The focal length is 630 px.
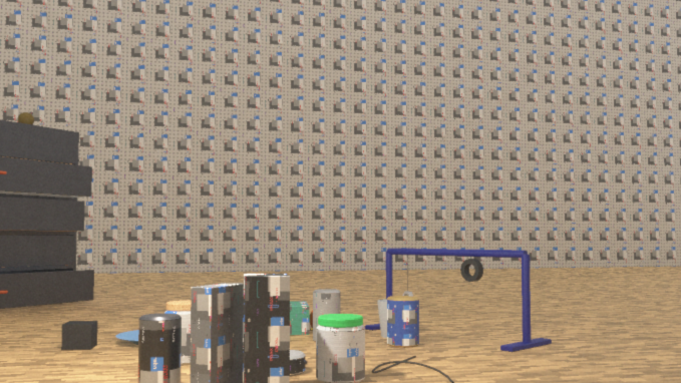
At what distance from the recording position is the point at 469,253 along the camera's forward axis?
5.049ft

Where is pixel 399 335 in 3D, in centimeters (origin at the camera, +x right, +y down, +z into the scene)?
(13.3, 32.4, 141.7)

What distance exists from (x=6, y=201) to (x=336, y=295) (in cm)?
134.9

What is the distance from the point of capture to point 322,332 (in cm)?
106.7

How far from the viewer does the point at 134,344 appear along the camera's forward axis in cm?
147.1

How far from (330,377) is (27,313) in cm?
145.0

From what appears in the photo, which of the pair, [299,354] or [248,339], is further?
[299,354]

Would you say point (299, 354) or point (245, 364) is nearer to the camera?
point (245, 364)

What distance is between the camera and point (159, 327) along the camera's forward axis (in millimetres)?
988

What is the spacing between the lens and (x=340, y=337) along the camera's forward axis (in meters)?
1.053

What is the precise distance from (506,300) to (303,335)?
3.864 feet

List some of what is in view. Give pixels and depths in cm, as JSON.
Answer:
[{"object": "jar", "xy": [340, 349], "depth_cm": 105.2}, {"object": "can", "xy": [403, 321], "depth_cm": 141.8}, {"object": "box", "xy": [216, 340], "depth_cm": 97.6}]

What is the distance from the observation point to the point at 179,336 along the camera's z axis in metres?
1.011

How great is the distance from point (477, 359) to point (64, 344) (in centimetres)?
89.3

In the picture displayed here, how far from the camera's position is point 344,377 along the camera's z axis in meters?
1.049

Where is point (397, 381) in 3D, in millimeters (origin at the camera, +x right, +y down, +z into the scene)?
(99, 327, 1081)

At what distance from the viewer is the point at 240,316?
104.6 cm
